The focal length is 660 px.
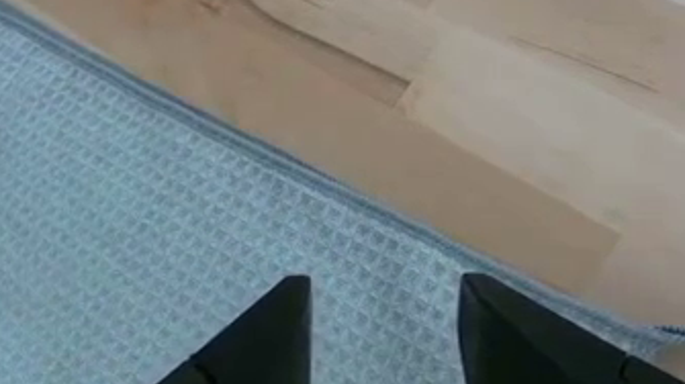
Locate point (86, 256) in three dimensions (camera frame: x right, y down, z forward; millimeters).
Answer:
(-109, 27, 282)

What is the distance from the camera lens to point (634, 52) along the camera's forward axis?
24.4 centimetres

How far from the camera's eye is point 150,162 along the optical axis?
288mm

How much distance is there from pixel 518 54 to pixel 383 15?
5.9 centimetres

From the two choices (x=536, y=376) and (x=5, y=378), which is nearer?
(x=536, y=376)

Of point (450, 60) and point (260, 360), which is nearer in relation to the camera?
point (260, 360)

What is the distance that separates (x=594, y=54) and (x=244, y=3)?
0.153 meters

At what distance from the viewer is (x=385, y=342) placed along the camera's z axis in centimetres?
23.4

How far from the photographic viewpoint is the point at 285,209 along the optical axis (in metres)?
0.263

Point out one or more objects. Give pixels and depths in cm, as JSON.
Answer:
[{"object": "grey-blue strip", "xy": [93, 284], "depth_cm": 27.6}]

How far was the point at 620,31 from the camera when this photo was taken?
248 mm

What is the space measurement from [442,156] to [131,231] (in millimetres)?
133

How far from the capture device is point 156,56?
1.014 ft

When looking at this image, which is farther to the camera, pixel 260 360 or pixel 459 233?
pixel 459 233

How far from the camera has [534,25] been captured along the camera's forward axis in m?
0.259

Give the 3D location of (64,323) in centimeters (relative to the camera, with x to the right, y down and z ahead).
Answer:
(-11.6, 5.5, 27.4)

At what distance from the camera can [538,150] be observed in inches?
9.55

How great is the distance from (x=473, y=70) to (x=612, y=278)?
0.094m
